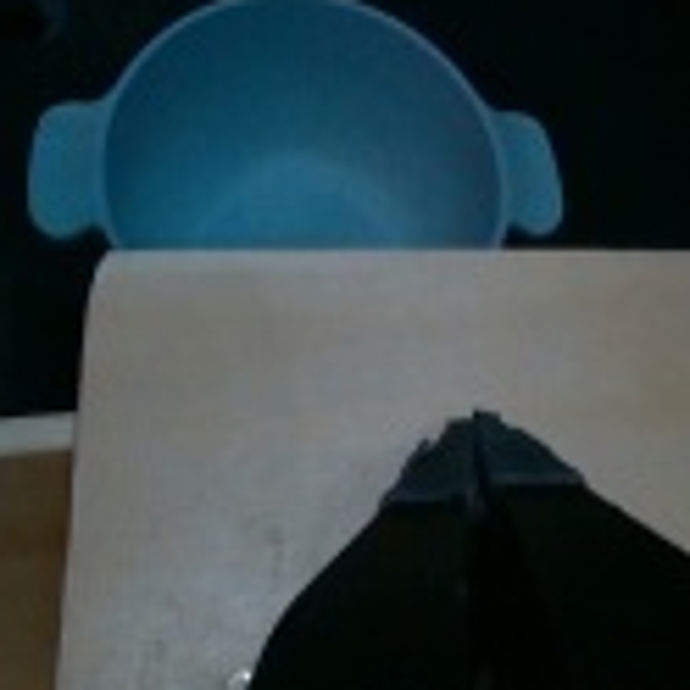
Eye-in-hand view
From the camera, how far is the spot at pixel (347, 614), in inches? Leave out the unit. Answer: 3.5
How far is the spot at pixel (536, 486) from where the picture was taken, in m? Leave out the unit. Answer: 0.111
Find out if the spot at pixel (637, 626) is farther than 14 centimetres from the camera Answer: nope
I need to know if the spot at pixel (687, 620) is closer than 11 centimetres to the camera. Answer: yep
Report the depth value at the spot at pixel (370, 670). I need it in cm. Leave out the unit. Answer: 8.0
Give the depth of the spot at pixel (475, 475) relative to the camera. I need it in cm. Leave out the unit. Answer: 12.0
